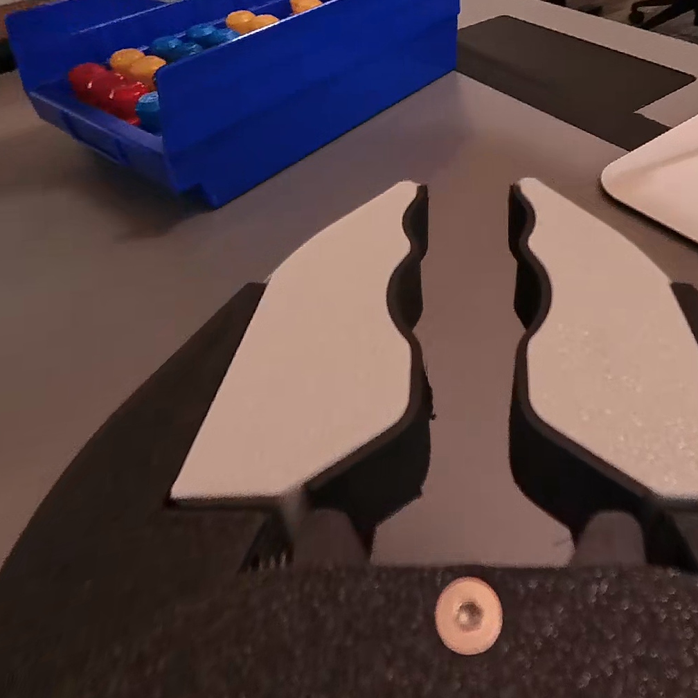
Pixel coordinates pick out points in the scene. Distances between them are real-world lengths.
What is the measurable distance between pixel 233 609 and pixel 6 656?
0.021m

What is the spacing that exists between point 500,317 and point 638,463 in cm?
21.3

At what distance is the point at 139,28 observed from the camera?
0.469m

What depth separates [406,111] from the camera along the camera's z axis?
43.3 cm

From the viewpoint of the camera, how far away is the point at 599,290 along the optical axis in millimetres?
86

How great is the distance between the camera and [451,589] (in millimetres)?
57

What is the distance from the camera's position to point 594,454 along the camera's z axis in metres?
0.067

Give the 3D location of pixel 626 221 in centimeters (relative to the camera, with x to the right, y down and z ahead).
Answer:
(16.3, -7.3, 29.7)

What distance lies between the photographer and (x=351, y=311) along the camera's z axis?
9.1 cm

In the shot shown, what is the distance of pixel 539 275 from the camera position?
9.1cm

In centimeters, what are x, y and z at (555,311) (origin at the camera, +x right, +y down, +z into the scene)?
(3.3, -0.6, 8.5)

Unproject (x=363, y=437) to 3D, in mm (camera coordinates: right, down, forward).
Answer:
(3, 10, 74)

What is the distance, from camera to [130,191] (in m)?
0.421

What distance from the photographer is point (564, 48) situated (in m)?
0.467
